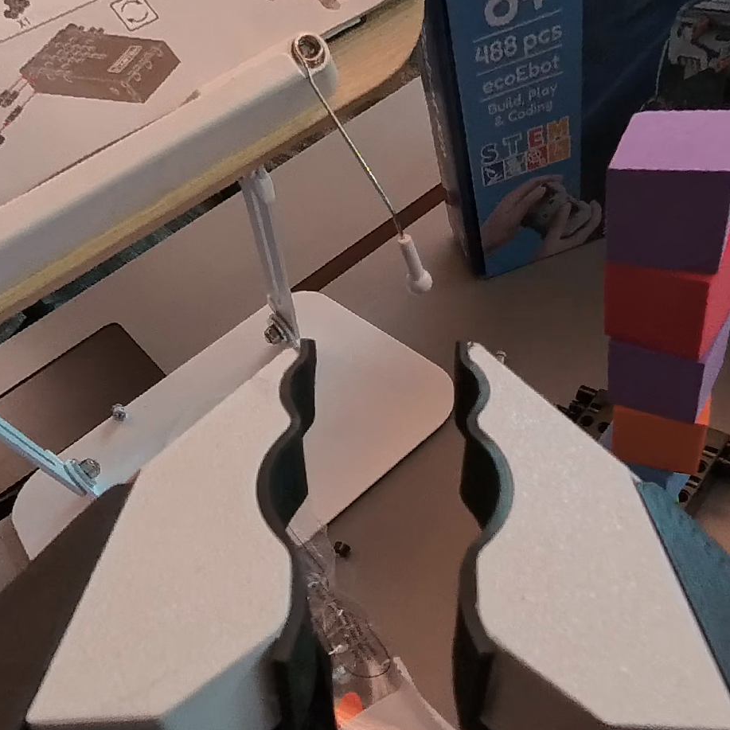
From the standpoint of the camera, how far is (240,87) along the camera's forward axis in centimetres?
21.9

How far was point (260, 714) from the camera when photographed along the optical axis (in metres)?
0.07

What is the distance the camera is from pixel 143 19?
0.23m

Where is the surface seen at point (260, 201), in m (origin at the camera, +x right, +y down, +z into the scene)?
(-0.045, -0.070, 0.292)

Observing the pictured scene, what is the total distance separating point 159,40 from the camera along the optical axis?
0.750ft

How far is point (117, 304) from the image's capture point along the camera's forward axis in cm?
49.9

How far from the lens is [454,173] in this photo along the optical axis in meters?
0.35

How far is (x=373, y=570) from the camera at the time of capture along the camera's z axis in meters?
0.28

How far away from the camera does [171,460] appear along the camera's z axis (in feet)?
0.32

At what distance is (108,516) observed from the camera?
8.7 centimetres
